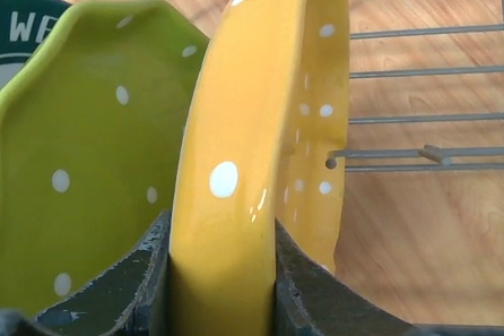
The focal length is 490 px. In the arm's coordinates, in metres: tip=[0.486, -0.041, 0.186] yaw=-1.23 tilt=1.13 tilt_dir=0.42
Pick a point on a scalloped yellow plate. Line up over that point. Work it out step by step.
Scalloped yellow plate: at (267, 83)
Where the gripper would land: (219, 223)
Offset right in the image ≈ 0.018 m
Offset up in the image ≈ 0.027 m
Image right, in the arm's axes = (cos(yaw), sin(yaw)) = (cos(-1.23), sin(-1.23)) = (0.334, -0.942)
Image up, in the arm's axes = (-sin(yaw), cos(yaw)) = (0.942, 0.334)
Move = offset right × image right + offset up × image up = 0.018 × (0.334, -0.942) + 0.027 × (0.942, 0.334) = (0.031, -0.008) m
Goal = tip + move = (0.486, -0.041) + (0.031, -0.008) = (0.517, -0.049) m
Distance to move = √(0.031² + (-0.008)²) = 0.032 m
Lined up to begin with (within 0.02 m)? 0.032 ≥ 0.02, so no
